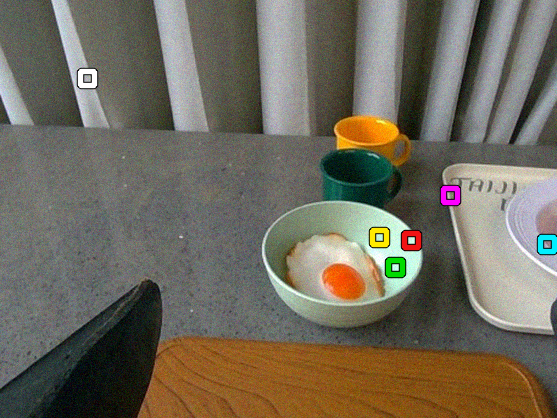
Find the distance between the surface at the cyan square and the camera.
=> 0.461 m
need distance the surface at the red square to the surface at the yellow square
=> 0.039 m
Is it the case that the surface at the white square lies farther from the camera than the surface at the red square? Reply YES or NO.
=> YES
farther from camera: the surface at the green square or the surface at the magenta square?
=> The surface at the magenta square
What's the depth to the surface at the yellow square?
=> 0.436 m
